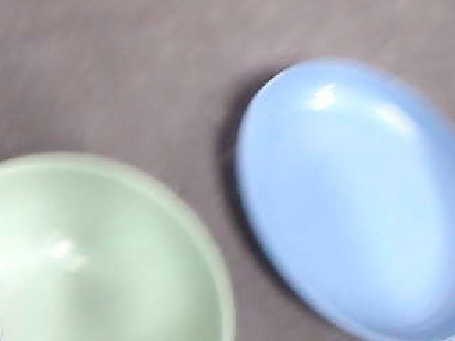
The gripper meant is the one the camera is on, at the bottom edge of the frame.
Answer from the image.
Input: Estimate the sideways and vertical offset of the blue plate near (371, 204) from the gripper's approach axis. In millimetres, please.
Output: 90 to the right, then 92 down
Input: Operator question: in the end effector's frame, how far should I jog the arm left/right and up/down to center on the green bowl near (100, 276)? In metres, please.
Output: 0.070 to the left, then 0.089 down
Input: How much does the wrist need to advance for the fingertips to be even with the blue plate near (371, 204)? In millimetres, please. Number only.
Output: 286
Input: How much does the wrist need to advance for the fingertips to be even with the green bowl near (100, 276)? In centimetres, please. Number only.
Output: 18.2
